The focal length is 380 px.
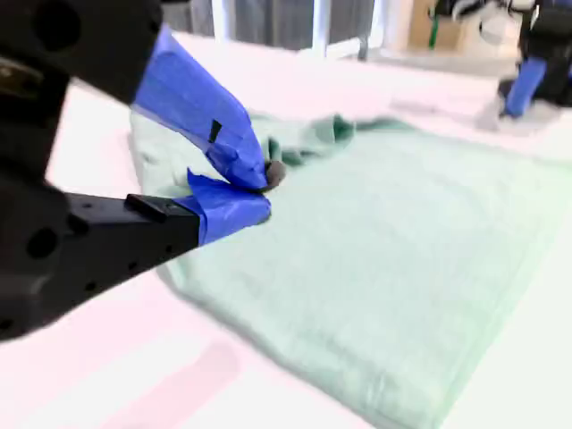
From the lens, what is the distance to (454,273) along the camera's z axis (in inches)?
6.99

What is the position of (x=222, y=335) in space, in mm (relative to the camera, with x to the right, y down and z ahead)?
(-31, 54, 147)

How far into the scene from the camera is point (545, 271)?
0.181m

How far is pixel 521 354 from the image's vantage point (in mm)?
141

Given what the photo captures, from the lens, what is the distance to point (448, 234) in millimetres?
204

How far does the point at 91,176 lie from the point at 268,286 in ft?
0.551

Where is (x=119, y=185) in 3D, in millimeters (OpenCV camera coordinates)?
(-119, -15, 249)

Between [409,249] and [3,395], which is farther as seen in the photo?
[409,249]

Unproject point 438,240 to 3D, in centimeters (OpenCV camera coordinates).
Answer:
(6.8, 1.9, 19.9)

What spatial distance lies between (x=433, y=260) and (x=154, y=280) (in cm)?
13.0

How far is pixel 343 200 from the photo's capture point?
0.233 meters

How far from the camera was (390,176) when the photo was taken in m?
0.261

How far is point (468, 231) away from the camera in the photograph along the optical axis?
206mm

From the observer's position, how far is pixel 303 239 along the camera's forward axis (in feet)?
0.648

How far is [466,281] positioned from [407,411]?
7.4cm

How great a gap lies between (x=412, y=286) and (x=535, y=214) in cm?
10.5

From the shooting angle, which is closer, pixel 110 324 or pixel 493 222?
pixel 110 324

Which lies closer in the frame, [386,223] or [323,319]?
[323,319]

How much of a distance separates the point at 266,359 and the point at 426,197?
0.485 ft

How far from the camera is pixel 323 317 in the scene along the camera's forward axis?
0.152 metres
